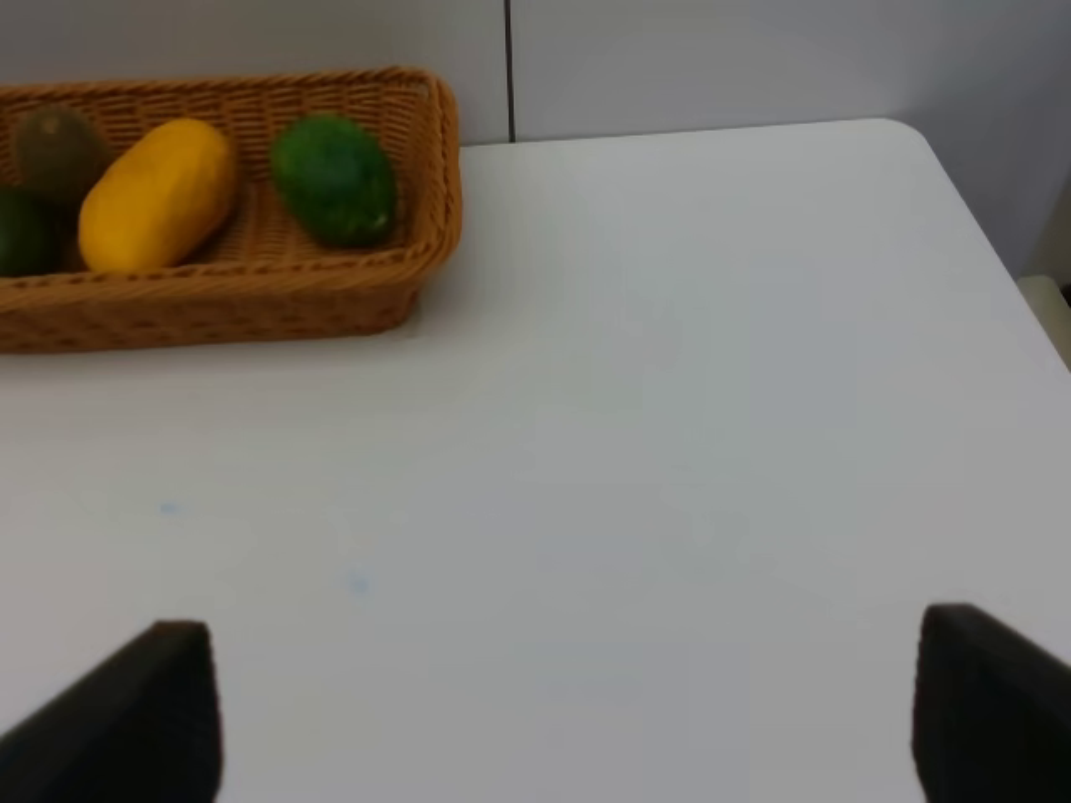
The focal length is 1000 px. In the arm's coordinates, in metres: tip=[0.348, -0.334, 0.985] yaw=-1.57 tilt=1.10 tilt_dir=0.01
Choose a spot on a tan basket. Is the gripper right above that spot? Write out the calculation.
Tan basket: pixel (201, 300)
Where the gripper would land: below the picture
Gap right in the picture ≈ -0.173 m
Gap up in the picture ≈ 0.310 m
Picture right, in the arm's axes = (cos(yaw), sin(yaw)) = (cos(-1.57), sin(-1.57)) = (0.001, -1.000)
Picture up, in the arm's axes = (-sin(yaw), cos(yaw)) = (1.000, 0.001)
Move = gap right · picture right + gap up · picture up = -0.173 · (0.001, -1.000) + 0.310 · (1.000, 0.001) = (0.310, 0.173) m
Target = tip + move = (0.348, -0.334) + (0.310, 0.173) = (0.658, -0.161) m
Length of the move = √(0.310² + 0.173²) = 0.355 m
Lined up (within 0.02 m)? 0.355 ≥ 0.02, so no
